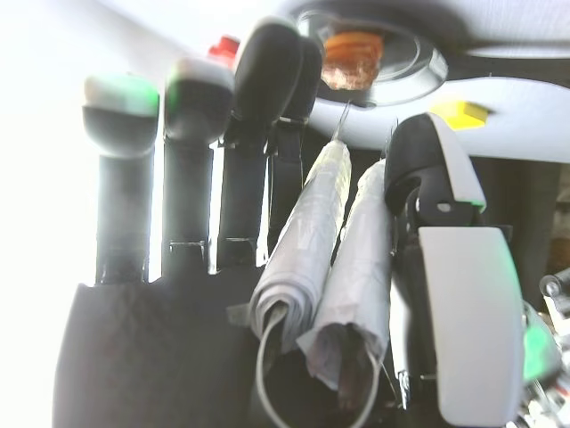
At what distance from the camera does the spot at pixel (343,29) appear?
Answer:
approx. 19.3 cm
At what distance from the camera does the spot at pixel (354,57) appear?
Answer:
approx. 19.9 cm
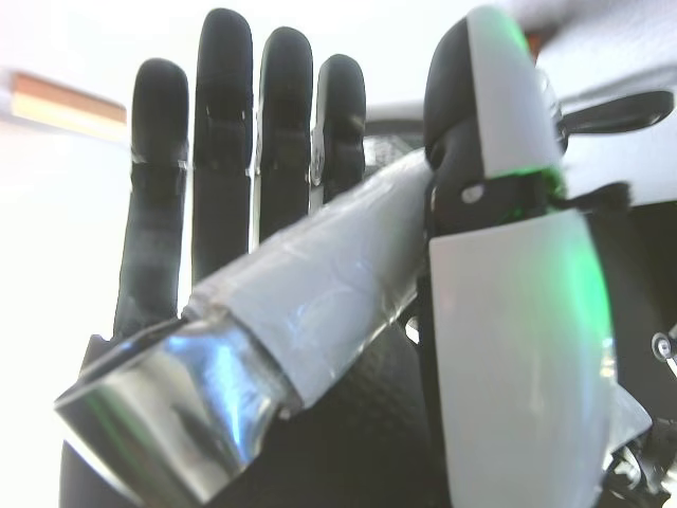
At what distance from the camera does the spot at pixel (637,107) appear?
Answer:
approx. 19.2 cm
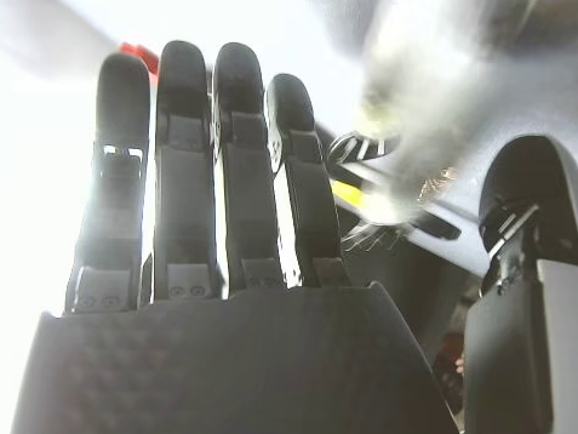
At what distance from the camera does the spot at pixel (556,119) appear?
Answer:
approx. 13.6 cm
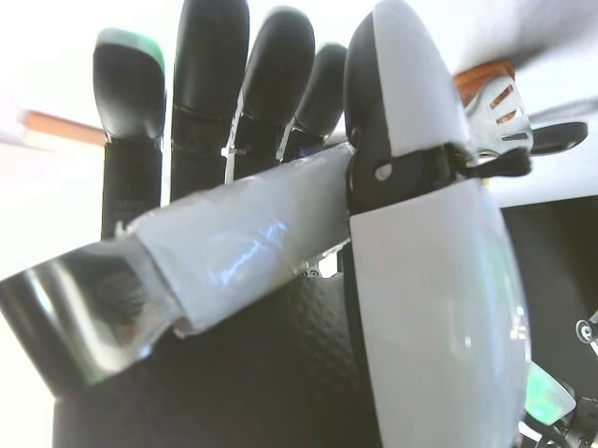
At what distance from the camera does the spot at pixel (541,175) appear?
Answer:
approx. 36.9 cm
